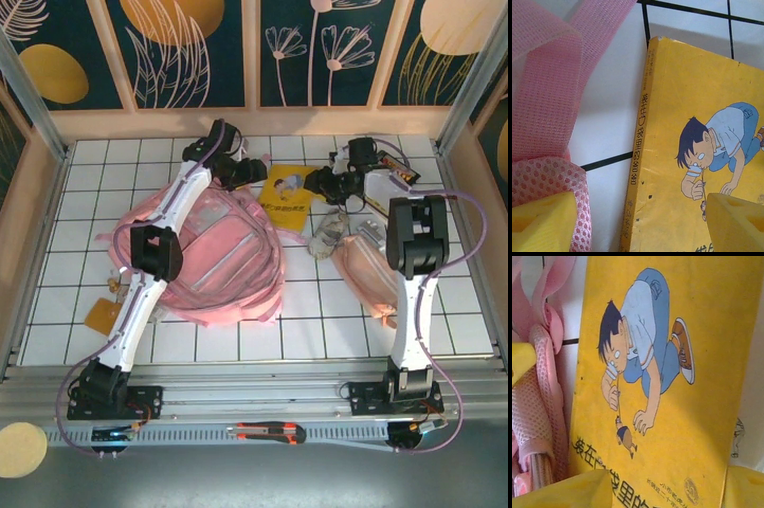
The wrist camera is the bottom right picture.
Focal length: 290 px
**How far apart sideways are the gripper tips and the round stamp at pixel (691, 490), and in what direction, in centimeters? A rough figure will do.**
right: 1 cm

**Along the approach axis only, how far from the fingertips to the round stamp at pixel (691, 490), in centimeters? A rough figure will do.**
2 cm

